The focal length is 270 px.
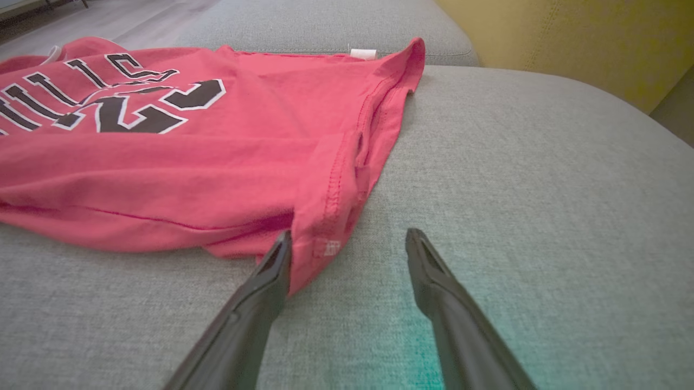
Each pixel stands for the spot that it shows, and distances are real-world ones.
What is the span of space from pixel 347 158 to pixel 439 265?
5.7 cm

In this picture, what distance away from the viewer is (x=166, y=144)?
5.12 inches

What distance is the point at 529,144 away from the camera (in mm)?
185

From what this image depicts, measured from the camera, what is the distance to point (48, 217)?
0.116 meters

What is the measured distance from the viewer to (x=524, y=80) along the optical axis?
28.0 centimetres

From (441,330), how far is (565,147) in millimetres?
192

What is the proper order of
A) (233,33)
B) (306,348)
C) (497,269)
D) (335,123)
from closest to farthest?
(306,348) < (497,269) < (335,123) < (233,33)

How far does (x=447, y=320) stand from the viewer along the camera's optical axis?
0.071 metres

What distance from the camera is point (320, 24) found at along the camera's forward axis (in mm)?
444

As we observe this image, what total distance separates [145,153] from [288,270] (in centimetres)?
9.9

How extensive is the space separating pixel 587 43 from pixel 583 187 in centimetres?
37.9

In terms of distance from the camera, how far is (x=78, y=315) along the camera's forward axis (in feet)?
0.329

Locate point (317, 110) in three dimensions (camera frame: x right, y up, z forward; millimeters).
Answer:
(-21, 76, 188)

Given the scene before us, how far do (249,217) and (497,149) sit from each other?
0.165 meters

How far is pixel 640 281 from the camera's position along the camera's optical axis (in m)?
0.120

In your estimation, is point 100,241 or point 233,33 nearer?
point 100,241

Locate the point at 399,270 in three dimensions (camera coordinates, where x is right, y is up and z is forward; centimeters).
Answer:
(2.3, -2.4, 11.8)

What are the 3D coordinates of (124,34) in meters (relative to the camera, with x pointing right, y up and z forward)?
(-1.318, 1.083, 1.505)

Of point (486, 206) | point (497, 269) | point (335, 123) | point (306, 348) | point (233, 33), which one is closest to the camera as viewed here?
point (306, 348)

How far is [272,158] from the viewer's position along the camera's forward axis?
5.16 inches

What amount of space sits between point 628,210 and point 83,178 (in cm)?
28.2

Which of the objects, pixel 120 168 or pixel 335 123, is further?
pixel 335 123

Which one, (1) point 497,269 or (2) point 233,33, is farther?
(2) point 233,33
